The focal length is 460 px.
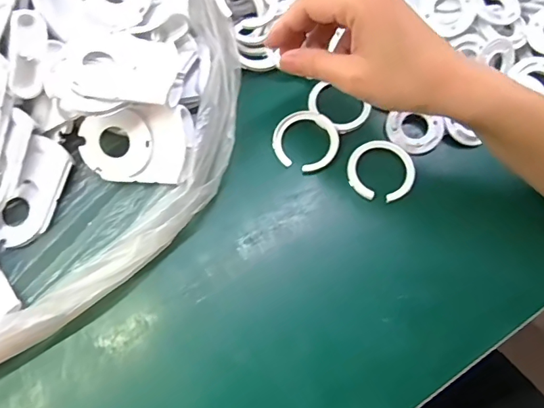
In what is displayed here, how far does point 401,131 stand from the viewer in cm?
37.0

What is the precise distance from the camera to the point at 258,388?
12.12 inches

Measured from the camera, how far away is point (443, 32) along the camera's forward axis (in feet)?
1.25

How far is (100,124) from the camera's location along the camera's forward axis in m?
0.35

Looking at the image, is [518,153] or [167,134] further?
[167,134]

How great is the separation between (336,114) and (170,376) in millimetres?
236

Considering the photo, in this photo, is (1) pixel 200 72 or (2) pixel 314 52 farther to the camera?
(1) pixel 200 72

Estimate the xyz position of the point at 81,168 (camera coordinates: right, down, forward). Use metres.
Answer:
(-0.150, -0.028, 0.361)

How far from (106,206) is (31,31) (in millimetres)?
133

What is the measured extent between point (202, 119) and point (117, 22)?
0.10m

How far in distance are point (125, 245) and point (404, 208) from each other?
208 millimetres

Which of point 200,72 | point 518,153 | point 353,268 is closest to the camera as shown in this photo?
point 518,153

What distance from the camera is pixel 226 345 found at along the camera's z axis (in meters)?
0.32

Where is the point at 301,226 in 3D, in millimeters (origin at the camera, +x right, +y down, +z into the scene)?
(23, 17, 346)

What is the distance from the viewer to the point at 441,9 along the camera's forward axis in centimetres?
38.2

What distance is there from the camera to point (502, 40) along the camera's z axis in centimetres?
37.2

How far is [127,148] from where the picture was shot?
13.72 inches

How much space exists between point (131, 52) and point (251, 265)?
0.593ft

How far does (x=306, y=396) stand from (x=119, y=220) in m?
0.19

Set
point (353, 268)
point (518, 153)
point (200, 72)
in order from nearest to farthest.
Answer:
1. point (518, 153)
2. point (353, 268)
3. point (200, 72)

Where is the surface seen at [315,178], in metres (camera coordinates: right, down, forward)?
(0.033, -0.020, 0.357)

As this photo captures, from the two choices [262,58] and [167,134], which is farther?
[262,58]

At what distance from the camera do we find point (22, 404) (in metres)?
0.31
